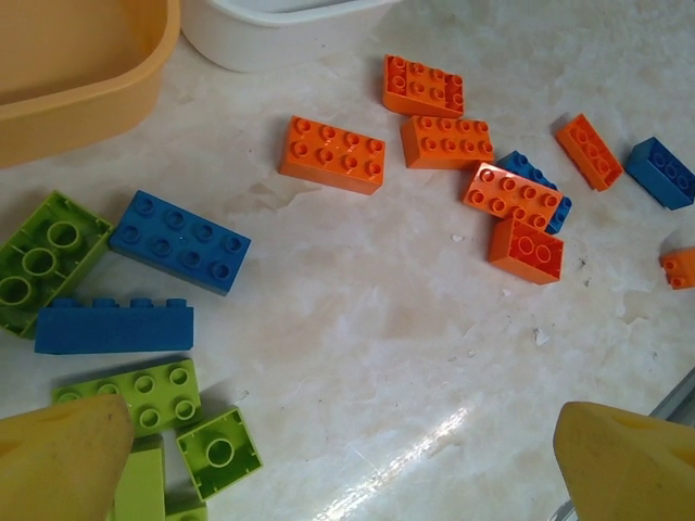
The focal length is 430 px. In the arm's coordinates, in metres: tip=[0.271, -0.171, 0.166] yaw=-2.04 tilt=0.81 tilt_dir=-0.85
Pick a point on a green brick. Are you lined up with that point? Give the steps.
Green brick: at (59, 244)
Where the gripper would land if lowered straight down: (239, 400)
Gap right in the picture ≈ -0.094 m
Gap up in the picture ≈ 0.073 m
Picture right, in the arm's axes = (cos(yaw), sin(yaw)) = (cos(-2.04), sin(-2.04)) = (-0.452, -0.892)
Picture up, in the arm's axes = (-sin(yaw), cos(yaw)) = (0.892, -0.452)
Move = gap right × picture right + gap up × picture up = -0.094 × (-0.452, -0.892) + 0.073 × (0.892, -0.452) = (0.108, 0.051) m
New position = tip + move = (0.271, -0.171) + (0.108, 0.051) = (0.379, -0.120) m
Distance to move = √(0.108² + 0.051²) = 0.119 m
Lined up (within 0.02 m)? 0.119 ≥ 0.02, so no
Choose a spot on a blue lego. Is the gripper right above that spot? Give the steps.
Blue lego: at (158, 233)
Where the gripper would land if lowered straight down: (239, 400)
Gap right in the picture ≈ -0.049 m
Gap up in the picture ≈ 0.082 m
Picture right, in the arm's axes = (cos(yaw), sin(yaw)) = (cos(-2.04), sin(-2.04)) = (-0.452, -0.892)
Picture up, in the arm's axes = (-sin(yaw), cos(yaw)) = (0.892, -0.452)
Move = gap right × picture right + gap up × picture up = -0.049 × (-0.452, -0.892) + 0.082 × (0.892, -0.452) = (0.095, 0.007) m
New position = tip + move = (0.271, -0.171) + (0.095, 0.007) = (0.366, -0.164) m
Distance to move = √(0.095² + 0.007²) = 0.095 m
Lined up (within 0.02 m)? 0.095 ≥ 0.02, so no
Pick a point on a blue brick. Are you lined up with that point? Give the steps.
Blue brick: at (653, 165)
Where the gripper would land if lowered straight down: (239, 400)
Gap right in the picture ≈ 0.341 m
Gap up in the picture ≈ 0.196 m
Picture right, in the arm's axes = (cos(yaw), sin(yaw)) = (cos(-2.04), sin(-2.04)) = (-0.452, -0.892)
Picture up, in the arm's axes = (-sin(yaw), cos(yaw)) = (0.892, -0.452)
Move = gap right × picture right + gap up × picture up = 0.341 × (-0.452, -0.892) + 0.196 × (0.892, -0.452) = (0.021, -0.393) m
New position = tip + move = (0.271, -0.171) + (0.021, -0.393) = (0.292, -0.564) m
Distance to move = √(0.021² + (-0.393)²) = 0.394 m
Lined up (within 0.02 m)? 0.394 ≥ 0.02, so no
